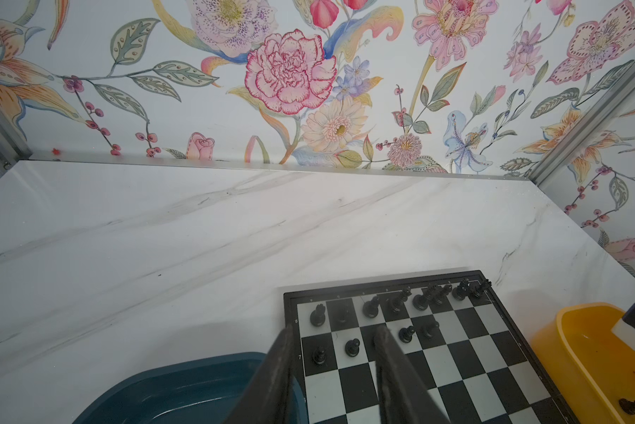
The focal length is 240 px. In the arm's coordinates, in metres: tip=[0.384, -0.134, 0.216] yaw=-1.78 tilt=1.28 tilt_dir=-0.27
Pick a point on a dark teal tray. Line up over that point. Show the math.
Dark teal tray: pixel (189, 392)
Where the gripper would land: (295, 410)
Error right in the picture ≈ -0.095 m
Error up in the picture ≈ 0.018 m
Picture right, in the arm's axes = (cos(yaw), sin(yaw)) = (cos(-1.78), sin(-1.78)) = (-0.208, -0.978)
Picture up, in the arm's axes = (-sin(yaw), cos(yaw)) = (0.978, -0.208)
Move = error right × picture right + error up × picture up = -0.095 × (-0.208, -0.978) + 0.018 × (0.978, -0.208) = (0.037, 0.089) m
Target = tip + move = (0.384, -0.134) + (0.037, 0.089) = (0.421, -0.045) m
Length of the move = √(0.037² + 0.089²) = 0.096 m
Lined up before the move (within 0.02 m)? 0.096 ≥ 0.02, so no
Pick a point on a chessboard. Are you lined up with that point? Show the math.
Chessboard: pixel (466, 349)
Where the gripper would land: (295, 410)
Error right in the picture ≈ 0.211 m
Error up in the picture ≈ 0.066 m
Picture right, in the arm's axes = (cos(yaw), sin(yaw)) = (cos(-1.78), sin(-1.78)) = (-0.208, -0.978)
Picture up, in the arm's axes = (-sin(yaw), cos(yaw)) = (0.978, -0.208)
Move = error right × picture right + error up × picture up = 0.211 × (-0.208, -0.978) + 0.066 × (0.978, -0.208) = (0.021, -0.220) m
Target = tip + move = (0.384, -0.134) + (0.021, -0.220) = (0.405, -0.354) m
Length of the move = √(0.021² + (-0.220)²) = 0.221 m
Lined up (within 0.02 m)? 0.221 ≥ 0.02, so no
